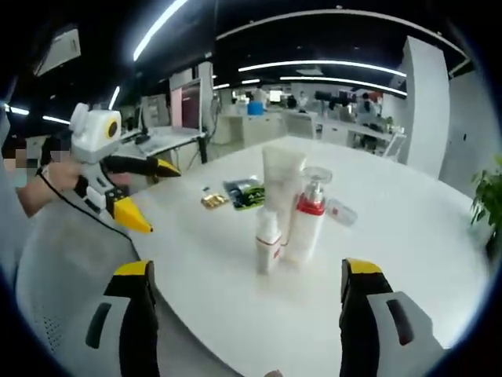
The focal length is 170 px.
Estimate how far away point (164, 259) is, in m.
0.271
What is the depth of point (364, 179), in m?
0.532
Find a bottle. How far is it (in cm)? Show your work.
Pixel: (267, 232)
Endpoints: (255, 240), (279, 241)
Size in pixels = √((279 − 255)² + (241 − 240)²) = 24 px
Real size ≈ 3.1 cm
Distance from the camera = focal length × real size ÷ size in pixels = 170 × 3.1 ÷ 24 = 22.0 cm
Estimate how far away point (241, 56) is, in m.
3.699
